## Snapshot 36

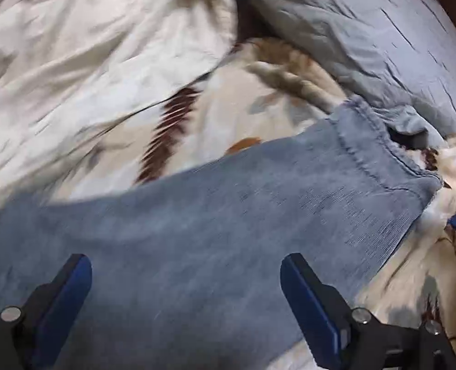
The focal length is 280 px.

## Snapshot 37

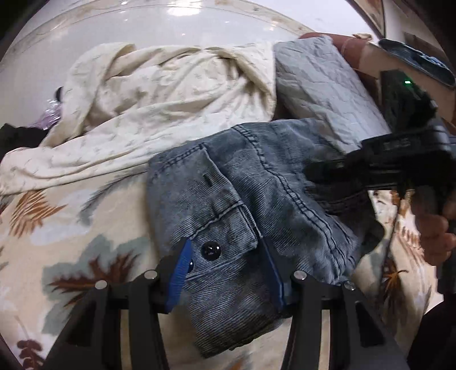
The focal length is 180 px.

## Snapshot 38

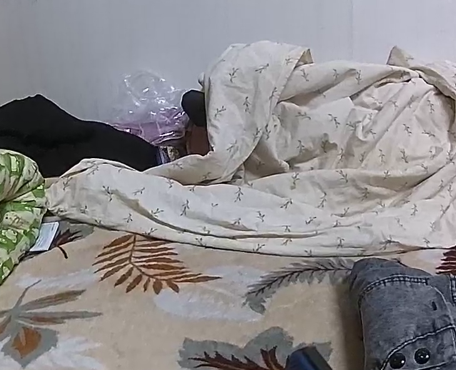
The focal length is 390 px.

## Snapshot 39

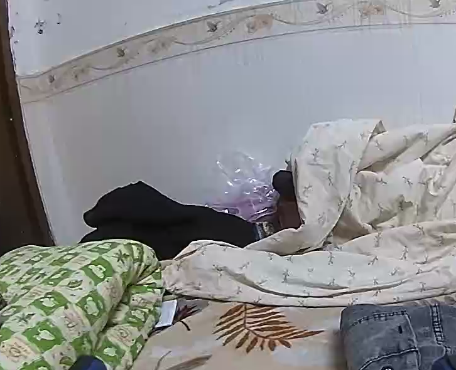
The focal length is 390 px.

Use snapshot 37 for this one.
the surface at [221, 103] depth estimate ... 16.2 in
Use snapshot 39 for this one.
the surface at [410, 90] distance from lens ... 35.2 in
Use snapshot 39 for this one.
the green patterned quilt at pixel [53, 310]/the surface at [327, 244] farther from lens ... The surface at [327, 244]
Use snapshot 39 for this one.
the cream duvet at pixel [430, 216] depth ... 25.2 in
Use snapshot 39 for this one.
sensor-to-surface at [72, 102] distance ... 45.9 in
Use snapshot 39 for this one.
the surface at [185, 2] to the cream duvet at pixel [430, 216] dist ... 32.7 in
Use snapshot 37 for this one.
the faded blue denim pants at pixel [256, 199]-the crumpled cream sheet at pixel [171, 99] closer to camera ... The faded blue denim pants
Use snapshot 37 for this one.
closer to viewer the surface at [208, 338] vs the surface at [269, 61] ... The surface at [208, 338]
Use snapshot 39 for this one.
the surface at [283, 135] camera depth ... 40.0 in
